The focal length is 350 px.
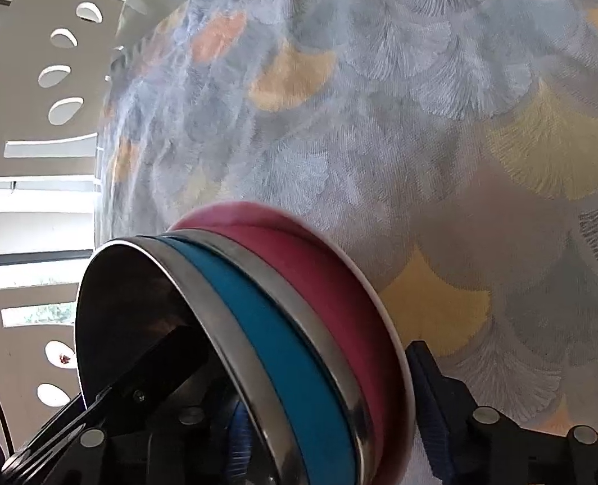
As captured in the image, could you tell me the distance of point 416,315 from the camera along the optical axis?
137mm

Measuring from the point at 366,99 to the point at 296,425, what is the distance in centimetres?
13.9

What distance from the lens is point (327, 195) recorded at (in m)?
0.160

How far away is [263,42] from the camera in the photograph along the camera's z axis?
18.9cm

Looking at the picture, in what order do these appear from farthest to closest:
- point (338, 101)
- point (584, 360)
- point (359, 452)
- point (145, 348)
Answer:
point (338, 101) → point (145, 348) → point (584, 360) → point (359, 452)

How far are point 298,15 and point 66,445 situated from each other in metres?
0.231

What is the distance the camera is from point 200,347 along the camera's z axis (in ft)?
0.406

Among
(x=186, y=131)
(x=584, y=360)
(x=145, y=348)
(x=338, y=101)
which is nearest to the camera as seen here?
(x=584, y=360)

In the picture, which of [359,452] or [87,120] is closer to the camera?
[359,452]

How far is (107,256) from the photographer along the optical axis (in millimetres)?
101

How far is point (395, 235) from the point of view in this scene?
0.465 ft

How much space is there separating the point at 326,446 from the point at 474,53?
15.6 centimetres

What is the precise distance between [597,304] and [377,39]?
155mm

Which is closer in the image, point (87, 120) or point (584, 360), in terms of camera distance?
point (584, 360)

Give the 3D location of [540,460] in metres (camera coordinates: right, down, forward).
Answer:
(0.055, 0.051, 0.054)

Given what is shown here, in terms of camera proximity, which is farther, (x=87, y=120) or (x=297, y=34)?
(x=87, y=120)

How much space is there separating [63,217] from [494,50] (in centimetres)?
155.5

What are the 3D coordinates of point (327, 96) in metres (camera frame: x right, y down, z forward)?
(0.013, -0.073, 0.162)

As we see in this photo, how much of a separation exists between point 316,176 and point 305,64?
0.217 ft

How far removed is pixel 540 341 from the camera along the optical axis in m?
0.106

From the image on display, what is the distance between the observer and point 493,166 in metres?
0.118

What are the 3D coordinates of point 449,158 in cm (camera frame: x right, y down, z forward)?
(6.0, -3.5, 12.8)

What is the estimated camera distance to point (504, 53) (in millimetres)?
113
